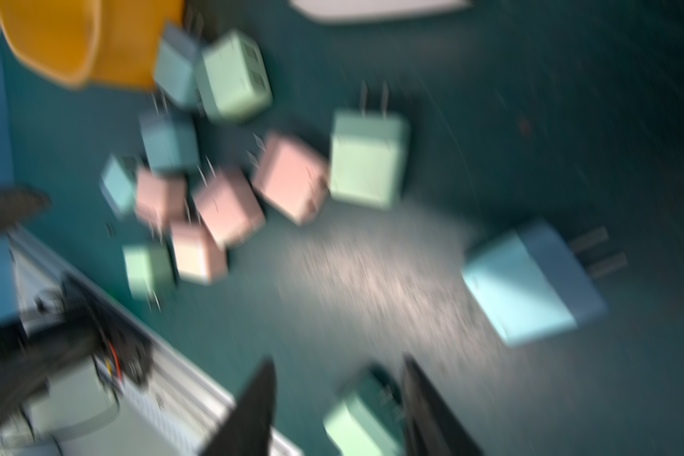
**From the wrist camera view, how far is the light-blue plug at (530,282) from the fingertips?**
9.7 cm.

